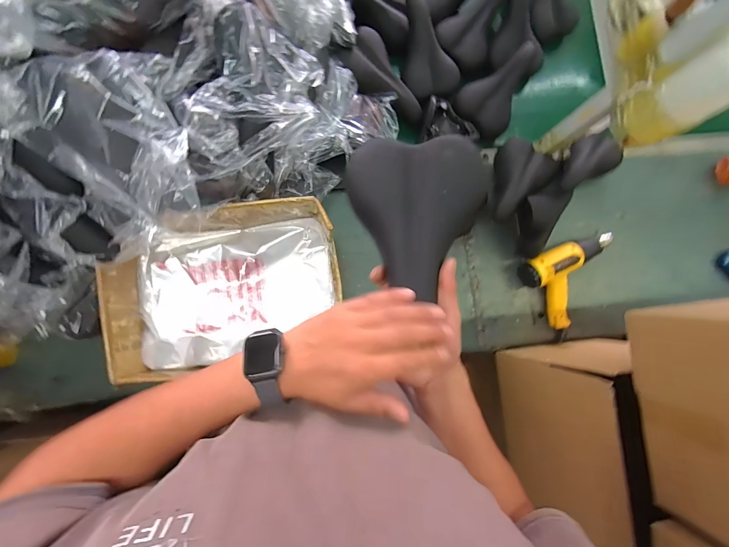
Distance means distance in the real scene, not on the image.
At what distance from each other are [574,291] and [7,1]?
1293 mm

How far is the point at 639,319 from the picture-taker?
0.536m

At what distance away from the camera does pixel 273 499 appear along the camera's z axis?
0.708 feet

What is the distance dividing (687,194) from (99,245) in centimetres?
155.0

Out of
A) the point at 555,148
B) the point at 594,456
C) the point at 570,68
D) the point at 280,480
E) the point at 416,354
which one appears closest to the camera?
the point at 280,480

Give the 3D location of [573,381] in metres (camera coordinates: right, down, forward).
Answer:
(0.389, 0.201, 0.617)

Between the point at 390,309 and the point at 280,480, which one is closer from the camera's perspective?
the point at 280,480

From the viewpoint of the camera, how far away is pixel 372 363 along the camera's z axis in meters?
0.302

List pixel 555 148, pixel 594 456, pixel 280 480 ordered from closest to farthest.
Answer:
pixel 280 480, pixel 594 456, pixel 555 148

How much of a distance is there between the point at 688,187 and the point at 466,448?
1.198m

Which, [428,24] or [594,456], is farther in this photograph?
[428,24]

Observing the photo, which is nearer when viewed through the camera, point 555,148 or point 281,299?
point 281,299

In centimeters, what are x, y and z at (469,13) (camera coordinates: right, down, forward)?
(28.2, -70.3, 89.6)

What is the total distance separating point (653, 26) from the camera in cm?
57.8

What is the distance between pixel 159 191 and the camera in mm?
497

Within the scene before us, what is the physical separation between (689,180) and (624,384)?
89.7cm

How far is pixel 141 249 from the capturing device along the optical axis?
2.297ft

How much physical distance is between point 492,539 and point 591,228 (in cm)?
97.4

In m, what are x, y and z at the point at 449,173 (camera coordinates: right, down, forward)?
(0.093, -0.110, 0.362)

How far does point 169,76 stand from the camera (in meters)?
0.553

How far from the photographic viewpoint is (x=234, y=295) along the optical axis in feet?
2.476

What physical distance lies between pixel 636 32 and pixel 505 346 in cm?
70.2

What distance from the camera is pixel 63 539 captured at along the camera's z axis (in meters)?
0.233
